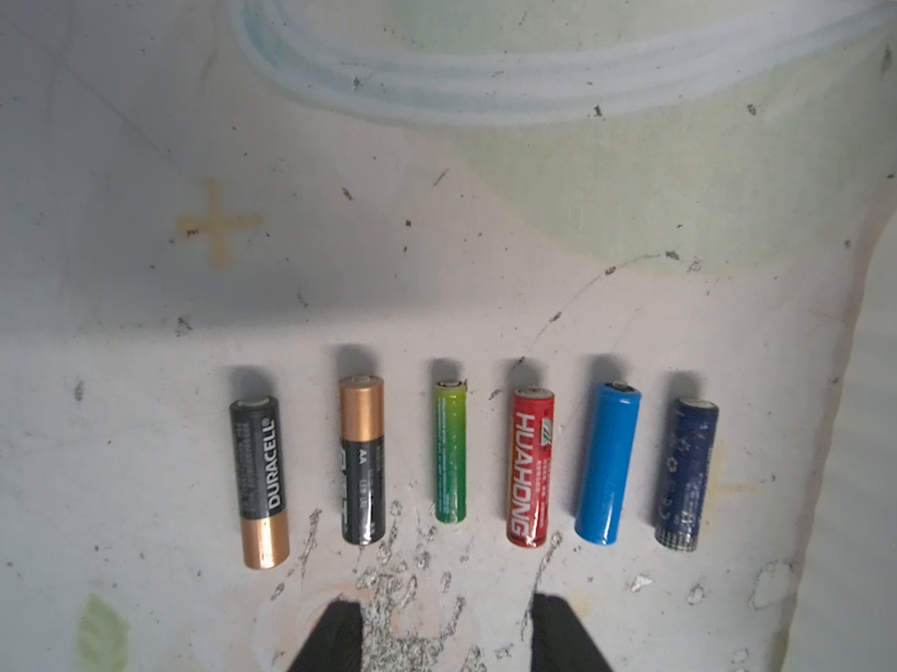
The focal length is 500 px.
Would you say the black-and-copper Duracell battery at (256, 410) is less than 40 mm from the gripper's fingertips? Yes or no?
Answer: no
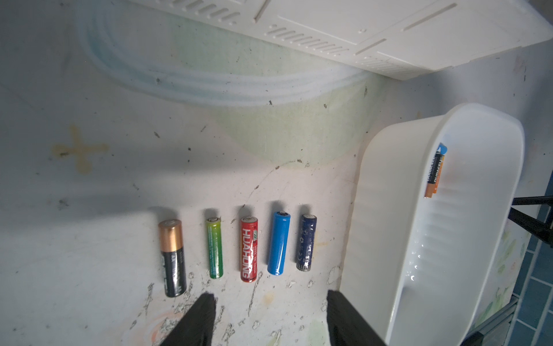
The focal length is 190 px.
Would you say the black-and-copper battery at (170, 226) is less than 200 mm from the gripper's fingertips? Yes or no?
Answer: yes
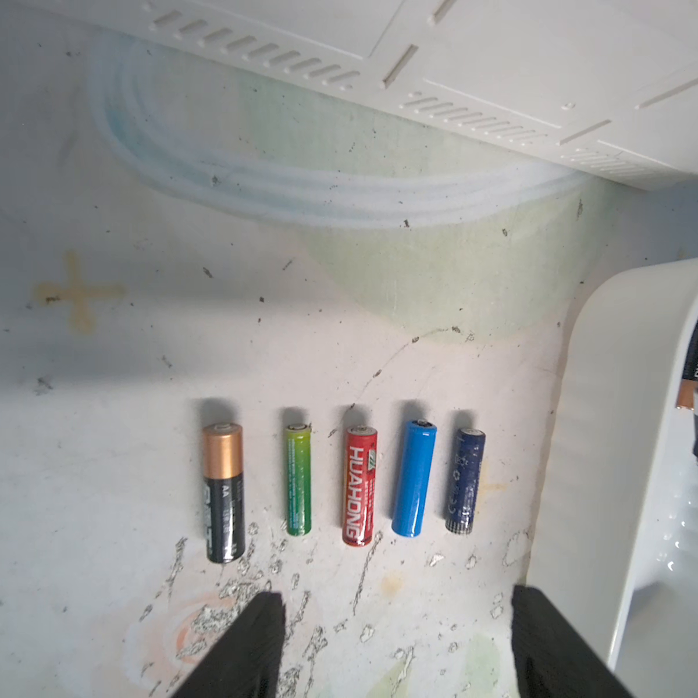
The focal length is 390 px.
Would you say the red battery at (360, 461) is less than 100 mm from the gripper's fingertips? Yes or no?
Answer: yes
